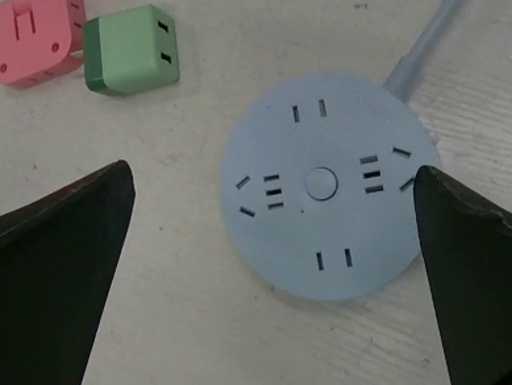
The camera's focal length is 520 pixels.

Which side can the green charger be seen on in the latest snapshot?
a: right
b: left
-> b
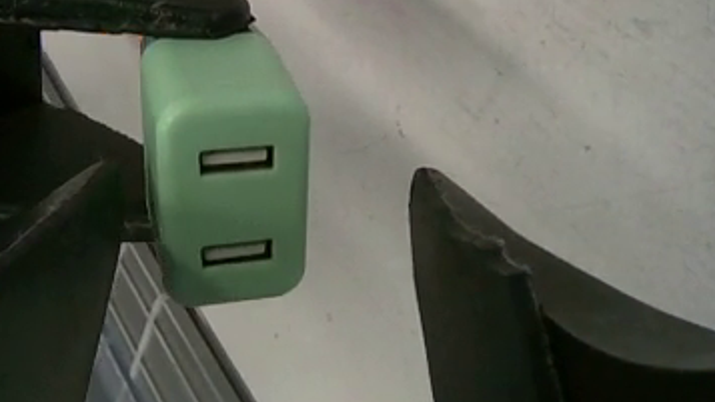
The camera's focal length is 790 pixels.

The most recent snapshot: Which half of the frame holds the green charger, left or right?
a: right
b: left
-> b
